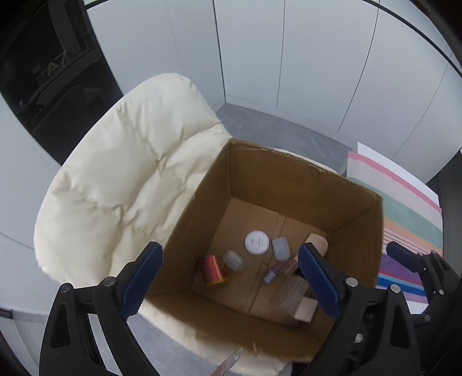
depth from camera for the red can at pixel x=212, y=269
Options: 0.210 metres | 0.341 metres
0.341 metres
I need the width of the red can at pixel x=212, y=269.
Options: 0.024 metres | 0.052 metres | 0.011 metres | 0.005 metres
0.052 metres
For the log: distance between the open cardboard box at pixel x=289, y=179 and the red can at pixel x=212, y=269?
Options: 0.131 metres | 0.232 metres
0.232 metres
